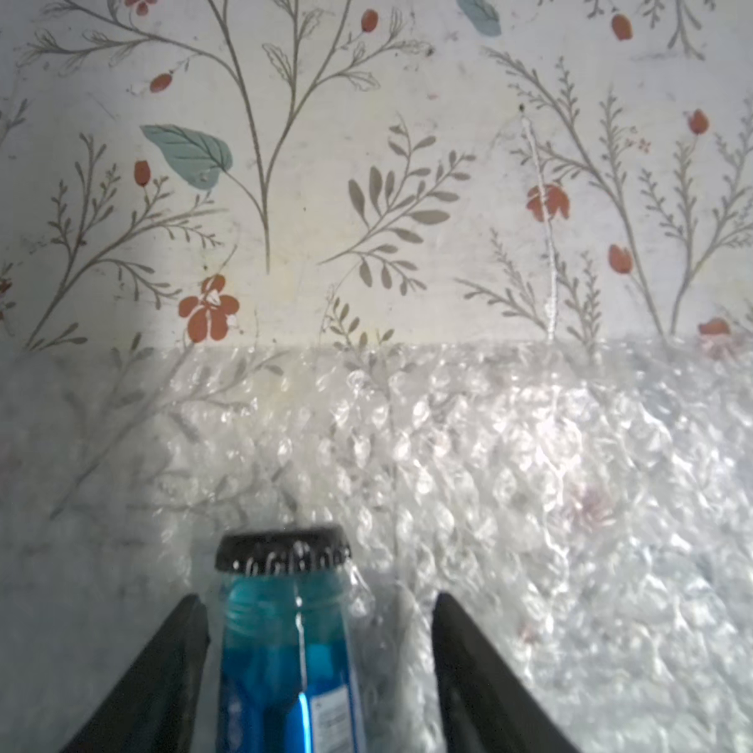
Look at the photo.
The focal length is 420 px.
### Estimate how far the blue bottle at x=304, y=696 sits to the left or right of the gripper tips. Report lengths in millimeters. A rough figure will do. Spell it out.
two millimetres to the left

### Quick one: depth of the blue bottle at x=304, y=696 (millimeters)? A rough figure will do. Spell it out.
seventy-two millimetres

